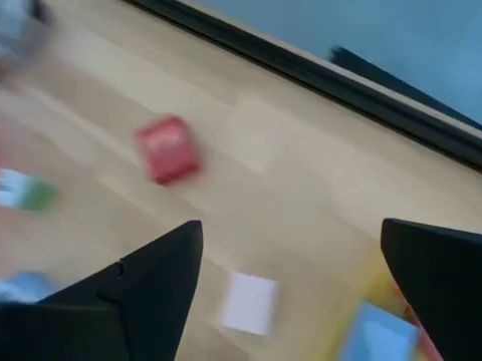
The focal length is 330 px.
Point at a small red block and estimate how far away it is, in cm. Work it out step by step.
Location: (165, 140)
Edge pixels: (157, 121), (178, 177)
Size in pixels = √((178 − 157)² + (177 − 121)²) = 60 px
Physical size ≈ 5.9 cm
Depth = focal length × physical size / size in pixels = 330 × 5.9 / 60 = 32.5 cm
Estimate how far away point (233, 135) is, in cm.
33.2
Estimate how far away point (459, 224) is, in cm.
27.8
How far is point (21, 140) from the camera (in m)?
0.374
